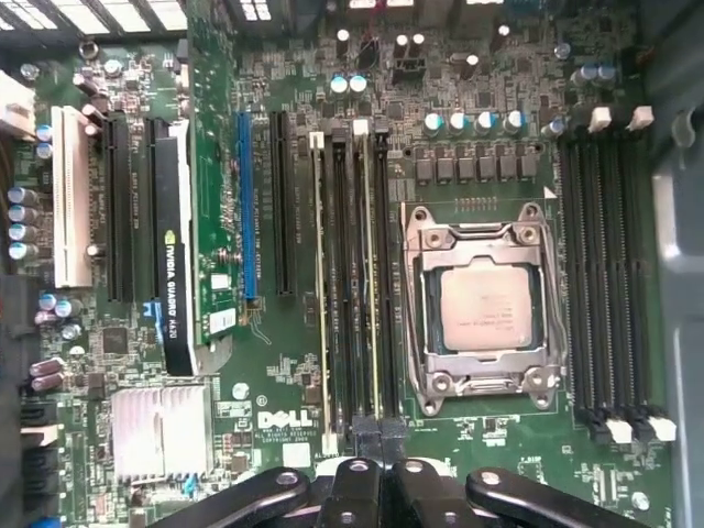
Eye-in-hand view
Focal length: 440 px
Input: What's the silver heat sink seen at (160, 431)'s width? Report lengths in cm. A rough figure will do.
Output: 4 cm
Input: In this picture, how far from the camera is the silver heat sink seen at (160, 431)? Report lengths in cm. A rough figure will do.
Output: 20 cm
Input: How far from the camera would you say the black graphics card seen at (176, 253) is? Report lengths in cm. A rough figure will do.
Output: 15 cm
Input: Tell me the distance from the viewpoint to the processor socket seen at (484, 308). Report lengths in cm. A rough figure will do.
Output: 21 cm
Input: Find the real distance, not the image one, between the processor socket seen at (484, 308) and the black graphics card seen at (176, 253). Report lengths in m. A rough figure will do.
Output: 0.14 m
